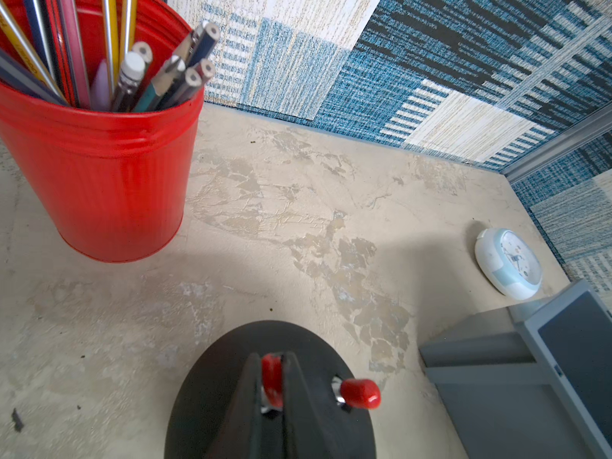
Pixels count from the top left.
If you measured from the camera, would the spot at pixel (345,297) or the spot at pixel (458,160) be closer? spot at pixel (345,297)
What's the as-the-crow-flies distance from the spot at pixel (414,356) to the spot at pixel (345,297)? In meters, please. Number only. 0.101
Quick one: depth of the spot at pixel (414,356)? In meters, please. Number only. 0.312
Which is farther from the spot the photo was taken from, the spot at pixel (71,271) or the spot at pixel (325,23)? spot at pixel (325,23)
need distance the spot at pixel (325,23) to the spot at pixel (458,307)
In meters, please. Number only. 0.393
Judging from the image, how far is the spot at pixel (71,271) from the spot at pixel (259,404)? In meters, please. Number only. 0.209
